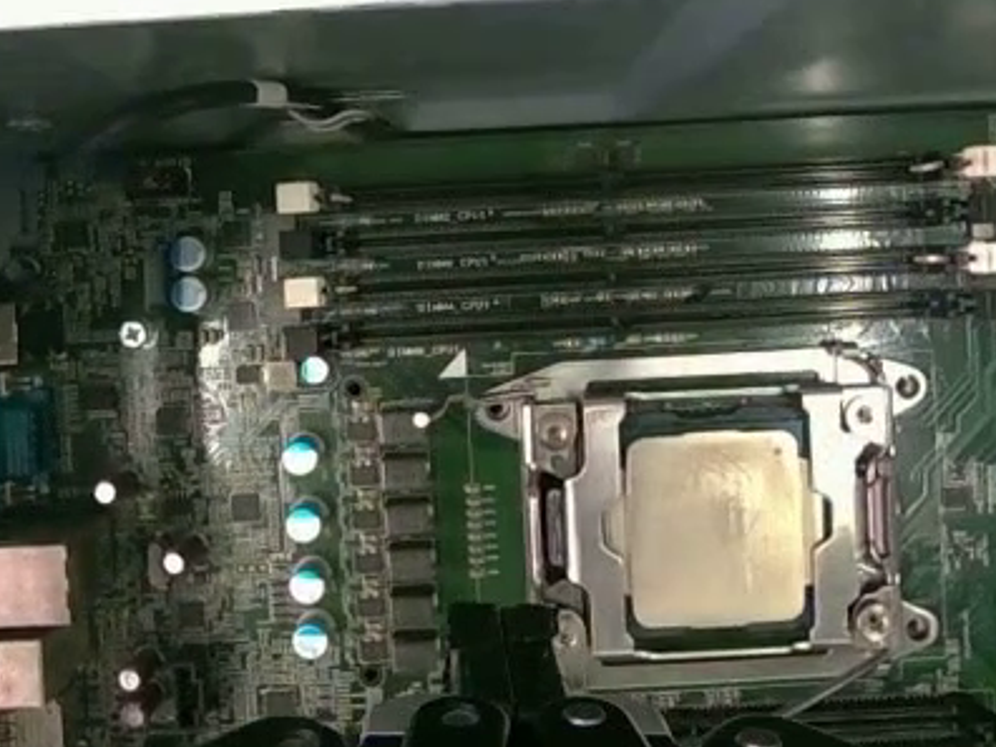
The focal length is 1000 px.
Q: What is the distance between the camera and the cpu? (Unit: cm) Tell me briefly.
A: The z-distance from the camera to the cpu is 22 cm.
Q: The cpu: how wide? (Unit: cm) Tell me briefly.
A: The true width of the cpu is 4 cm.
